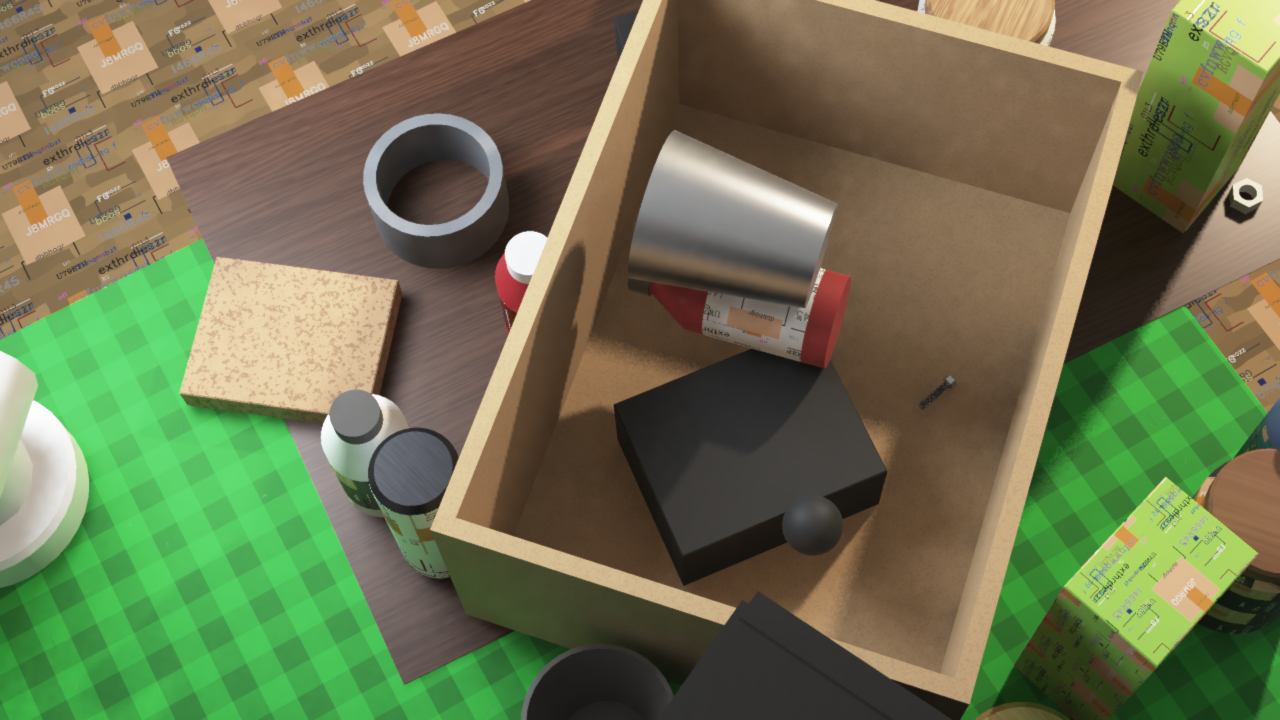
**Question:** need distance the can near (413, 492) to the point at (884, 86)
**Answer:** 405 millimeters

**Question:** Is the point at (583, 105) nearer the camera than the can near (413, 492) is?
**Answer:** No

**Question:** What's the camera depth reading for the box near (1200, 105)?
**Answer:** 1132 millimeters

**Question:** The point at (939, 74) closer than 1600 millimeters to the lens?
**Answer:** Yes

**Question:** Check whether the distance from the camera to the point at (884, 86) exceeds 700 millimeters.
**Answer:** Yes

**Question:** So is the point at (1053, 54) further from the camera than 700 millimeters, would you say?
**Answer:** Yes

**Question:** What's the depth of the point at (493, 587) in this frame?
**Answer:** 1076 millimeters

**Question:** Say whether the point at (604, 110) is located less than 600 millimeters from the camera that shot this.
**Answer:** No

